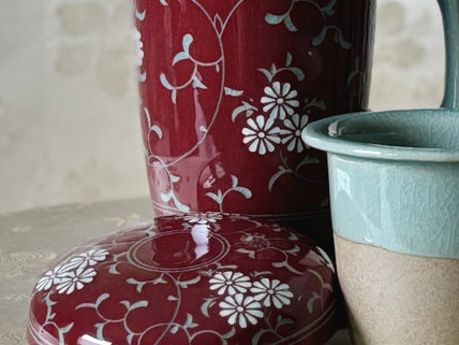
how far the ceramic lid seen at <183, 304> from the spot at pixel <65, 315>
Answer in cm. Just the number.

3.6

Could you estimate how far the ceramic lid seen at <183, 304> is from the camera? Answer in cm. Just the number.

62.3

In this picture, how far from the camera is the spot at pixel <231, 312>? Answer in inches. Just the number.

24.5

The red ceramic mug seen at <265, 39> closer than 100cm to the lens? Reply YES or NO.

YES.

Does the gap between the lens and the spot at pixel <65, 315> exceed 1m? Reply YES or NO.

NO.

